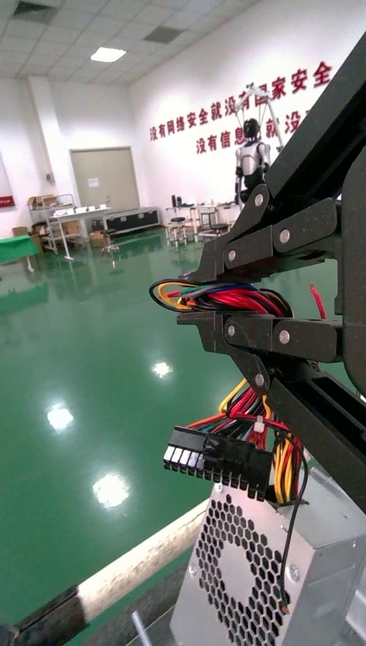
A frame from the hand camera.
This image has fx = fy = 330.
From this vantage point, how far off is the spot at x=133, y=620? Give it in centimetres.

I'd say 31.5cm.

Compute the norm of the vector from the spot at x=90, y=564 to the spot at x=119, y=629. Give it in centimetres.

It's about 100.3cm.

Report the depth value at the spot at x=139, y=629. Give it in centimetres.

Its depth is about 30.8cm.

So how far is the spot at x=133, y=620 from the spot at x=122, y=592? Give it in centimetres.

Looks like 5.8cm.

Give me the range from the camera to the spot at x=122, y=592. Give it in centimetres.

Depth: 28.7cm.

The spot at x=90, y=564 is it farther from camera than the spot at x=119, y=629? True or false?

true

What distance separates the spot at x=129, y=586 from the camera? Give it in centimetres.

Maybe 29.0cm.

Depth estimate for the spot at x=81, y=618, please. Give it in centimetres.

The camera is 27.0cm from the spot at x=81, y=618.

